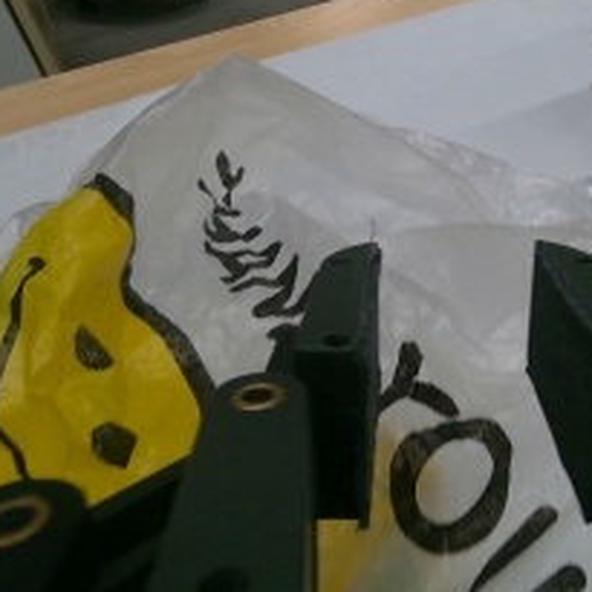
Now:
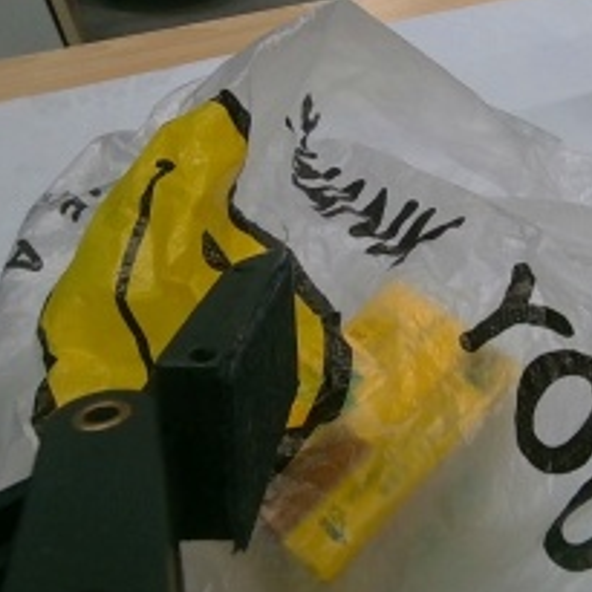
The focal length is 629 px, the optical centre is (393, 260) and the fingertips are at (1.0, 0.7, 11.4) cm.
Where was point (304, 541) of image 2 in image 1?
out of view
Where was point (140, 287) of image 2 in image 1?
[9, 399]
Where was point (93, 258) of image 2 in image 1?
out of view
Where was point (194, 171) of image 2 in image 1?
[64, 267]
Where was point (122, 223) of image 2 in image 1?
out of view
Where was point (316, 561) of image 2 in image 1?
out of view
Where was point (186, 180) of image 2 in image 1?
[54, 279]
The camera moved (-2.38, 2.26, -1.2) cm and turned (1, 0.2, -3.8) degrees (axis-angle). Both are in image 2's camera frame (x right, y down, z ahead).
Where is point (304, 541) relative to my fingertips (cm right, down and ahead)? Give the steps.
Match in image 1: out of view, so can't triangulate
Depth by eye ≈ 11.4 cm
Right of the camera = (x - centre x) * depth / focal length = (304 - 393) * 11.4 / 629 = -1.6 cm
Down from the camera = (y - centre y) * depth / focal length = (541 - 260) * 11.4 / 629 = 5.1 cm
Offset = (right, down, depth) - fingertips = (-1.6, 5.1, 11.4) - (1.0, 0.7, 11.4) = (-2.6, 4.4, 0.0) cm
Between the fingers? no
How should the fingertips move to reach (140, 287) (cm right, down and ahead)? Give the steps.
Match in image 1: (9, 399)
Lens distortion: small
Without the rotation = (9, 399) rotated by (-1, -0.2, 3.8) degrees = (-4, 385)
Disparity in x = -4 - 140 = -144 px
Pixels from centre = -4 - 393 = -397 px
Depth = (focal length * move right - pixels from centre * move ahead) / disparity = (629 * (-2.38) - (-397) * (-1.2)) / (-144) = (-1497.02 - 476.4) / (-144) = -1973.42 / (-144) = 13.7 cm
Right of the camera = (x - centre x) * depth / focal length = (140 - 393) * 13.7 / 629 = -5.5 cm
Down from the camera = (y - centre y) * depth / focal length = (287 - 260) * 13.7 / 629 = 0.6 cm
Offset = (right, down, depth) - fingertips = (-5.5, 0.6, 13.7) - (1.0, 0.7, 11.4) = (-6.5, -0.1, 2.3) cm
Between the fingers? no
